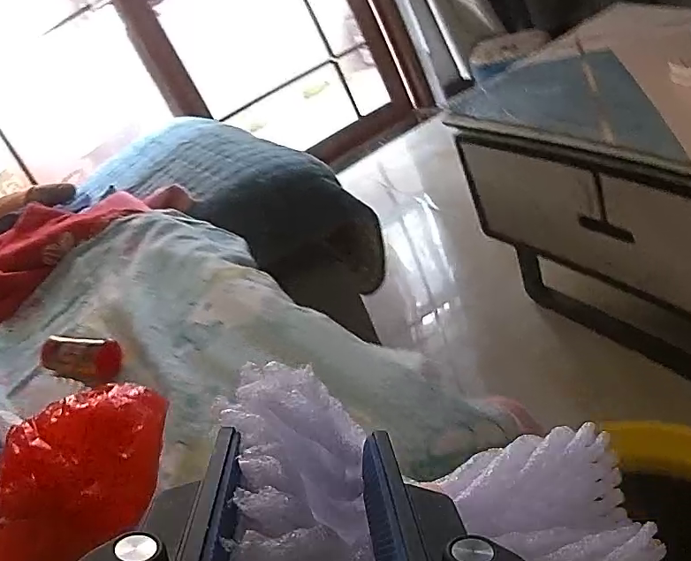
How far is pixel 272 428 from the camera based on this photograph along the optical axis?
0.382 feet

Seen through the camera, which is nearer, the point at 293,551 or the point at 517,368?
the point at 293,551

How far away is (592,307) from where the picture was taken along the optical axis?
980mm

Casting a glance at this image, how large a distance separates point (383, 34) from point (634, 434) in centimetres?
202.6

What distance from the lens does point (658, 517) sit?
0.247 metres

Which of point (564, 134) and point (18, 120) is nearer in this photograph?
point (564, 134)

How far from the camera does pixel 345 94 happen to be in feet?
6.790

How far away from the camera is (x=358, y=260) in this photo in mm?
993

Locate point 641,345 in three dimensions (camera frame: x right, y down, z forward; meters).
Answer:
(0.546, 0.111, 0.885)

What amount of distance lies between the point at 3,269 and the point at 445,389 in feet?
2.016

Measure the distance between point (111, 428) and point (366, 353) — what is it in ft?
0.656

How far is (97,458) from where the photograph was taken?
0.136m

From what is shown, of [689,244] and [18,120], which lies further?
[18,120]

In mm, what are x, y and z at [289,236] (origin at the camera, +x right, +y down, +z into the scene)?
(-93, -74, 903)

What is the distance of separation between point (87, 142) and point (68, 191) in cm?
36.7

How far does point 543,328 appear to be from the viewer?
105.0 cm

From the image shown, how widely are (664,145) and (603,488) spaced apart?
62.9cm

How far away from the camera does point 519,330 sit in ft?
3.524

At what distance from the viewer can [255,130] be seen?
6.416ft

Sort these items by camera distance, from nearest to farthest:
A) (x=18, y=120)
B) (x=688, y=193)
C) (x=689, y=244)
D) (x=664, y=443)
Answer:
(x=664, y=443)
(x=688, y=193)
(x=689, y=244)
(x=18, y=120)

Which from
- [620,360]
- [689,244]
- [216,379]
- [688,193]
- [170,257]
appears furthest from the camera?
[620,360]

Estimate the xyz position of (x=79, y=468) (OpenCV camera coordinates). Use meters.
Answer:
(-0.075, 0.053, 0.133)

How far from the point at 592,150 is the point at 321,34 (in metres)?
1.526
